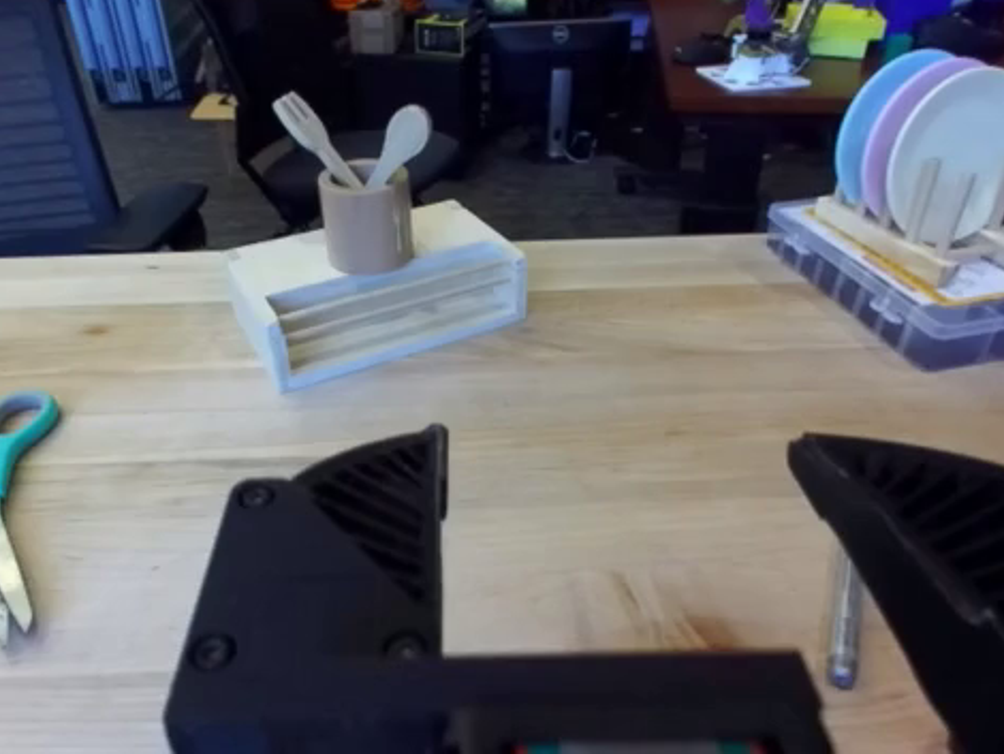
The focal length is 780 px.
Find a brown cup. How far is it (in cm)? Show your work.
Pixel: (366, 216)
Edges: (322, 223), (410, 219)
Size in pixels = √((410 - 322)² + (223 - 219)²) = 88 px
Physical size ≈ 5.5 cm
Distance = focal length × physical size / size in pixels = 780 × 5.5 / 88 = 48.8 cm
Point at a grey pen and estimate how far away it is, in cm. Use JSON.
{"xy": [846, 611], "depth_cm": 33.5}
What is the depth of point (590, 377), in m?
0.47
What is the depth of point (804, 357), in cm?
48.2
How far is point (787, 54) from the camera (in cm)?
163.8
